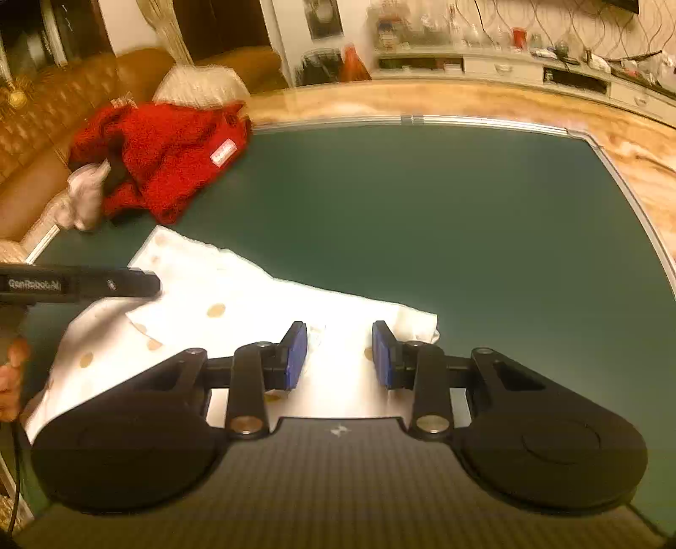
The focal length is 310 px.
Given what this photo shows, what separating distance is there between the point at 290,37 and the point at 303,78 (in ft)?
1.44

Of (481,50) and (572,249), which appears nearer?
(572,249)

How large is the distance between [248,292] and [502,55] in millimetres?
1917

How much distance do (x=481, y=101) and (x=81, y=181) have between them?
25.95 inches

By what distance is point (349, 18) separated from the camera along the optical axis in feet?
5.61

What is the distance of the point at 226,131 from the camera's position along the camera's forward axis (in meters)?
0.39

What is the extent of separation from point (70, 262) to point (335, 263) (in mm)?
391

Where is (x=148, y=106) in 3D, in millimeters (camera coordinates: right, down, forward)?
(-292, -234, 373)

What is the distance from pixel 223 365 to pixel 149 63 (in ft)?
6.76

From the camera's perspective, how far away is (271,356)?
96 millimetres

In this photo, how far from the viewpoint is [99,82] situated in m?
1.10

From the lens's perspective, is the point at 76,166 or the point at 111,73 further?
the point at 111,73

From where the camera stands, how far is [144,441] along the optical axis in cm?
4.4

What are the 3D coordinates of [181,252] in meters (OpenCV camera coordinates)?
(-0.146, -0.007, 0.264)

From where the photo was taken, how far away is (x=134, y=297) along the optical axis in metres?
0.19

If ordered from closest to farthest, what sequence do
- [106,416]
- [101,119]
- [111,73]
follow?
[106,416] → [101,119] → [111,73]

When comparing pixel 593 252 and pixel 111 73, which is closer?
pixel 593 252

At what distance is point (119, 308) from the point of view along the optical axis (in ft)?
0.63

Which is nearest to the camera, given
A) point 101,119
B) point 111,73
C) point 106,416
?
point 106,416

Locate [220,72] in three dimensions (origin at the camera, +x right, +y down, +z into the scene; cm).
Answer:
(-54.0, -84.9, 116.4)

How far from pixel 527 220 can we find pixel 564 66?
183.6 centimetres

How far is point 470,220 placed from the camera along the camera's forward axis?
24.0cm

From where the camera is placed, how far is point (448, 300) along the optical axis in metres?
0.19
